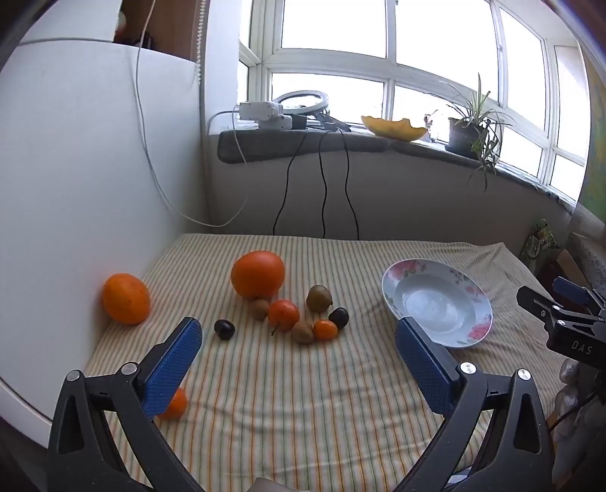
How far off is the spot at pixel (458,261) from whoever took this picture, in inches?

Roughly 15.8 inches.

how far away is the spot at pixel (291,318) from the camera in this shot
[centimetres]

Looks like 25.9 centimetres.

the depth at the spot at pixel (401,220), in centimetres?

About 60.3 centimetres from the camera.

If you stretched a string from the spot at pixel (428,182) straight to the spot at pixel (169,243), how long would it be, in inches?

25.7 inches or so.

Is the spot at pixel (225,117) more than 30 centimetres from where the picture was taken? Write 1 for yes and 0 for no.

1

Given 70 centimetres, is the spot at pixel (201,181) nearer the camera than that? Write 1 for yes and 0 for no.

1

